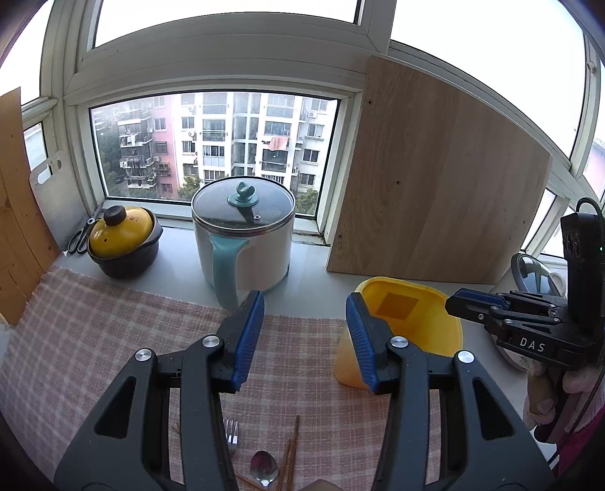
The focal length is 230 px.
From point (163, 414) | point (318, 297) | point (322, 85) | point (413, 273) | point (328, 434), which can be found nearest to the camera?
point (163, 414)

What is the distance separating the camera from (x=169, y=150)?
449 millimetres

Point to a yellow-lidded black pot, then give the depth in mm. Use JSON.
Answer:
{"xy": [121, 241], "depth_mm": 320}

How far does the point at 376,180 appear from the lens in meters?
0.37

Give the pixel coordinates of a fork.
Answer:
(231,434)

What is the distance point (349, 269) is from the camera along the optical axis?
0.47 metres

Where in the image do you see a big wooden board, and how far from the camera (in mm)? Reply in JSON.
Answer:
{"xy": [434, 181], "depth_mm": 367}

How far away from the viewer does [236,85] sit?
13.47 inches

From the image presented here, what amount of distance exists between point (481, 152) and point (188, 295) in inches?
24.02

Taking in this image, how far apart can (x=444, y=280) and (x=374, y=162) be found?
13.60 inches

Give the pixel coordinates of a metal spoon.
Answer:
(264, 468)

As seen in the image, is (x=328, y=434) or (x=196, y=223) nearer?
(x=328, y=434)

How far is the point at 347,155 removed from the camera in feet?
1.27

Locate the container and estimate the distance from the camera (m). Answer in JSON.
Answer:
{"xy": [427, 324], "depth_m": 0.288}

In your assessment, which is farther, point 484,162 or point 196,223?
point 484,162

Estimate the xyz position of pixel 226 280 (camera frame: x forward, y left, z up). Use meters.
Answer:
(0.288, 0.100, -0.054)

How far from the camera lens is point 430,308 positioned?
11.08 inches

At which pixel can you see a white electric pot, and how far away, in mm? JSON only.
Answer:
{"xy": [261, 249], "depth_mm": 322}

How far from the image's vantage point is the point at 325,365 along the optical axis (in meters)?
0.31

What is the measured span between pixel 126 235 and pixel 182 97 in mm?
300

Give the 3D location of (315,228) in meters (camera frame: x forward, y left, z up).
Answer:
(0.549, -0.029, 0.024)

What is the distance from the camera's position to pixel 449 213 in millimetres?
399

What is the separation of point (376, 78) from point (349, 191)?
0.20 m
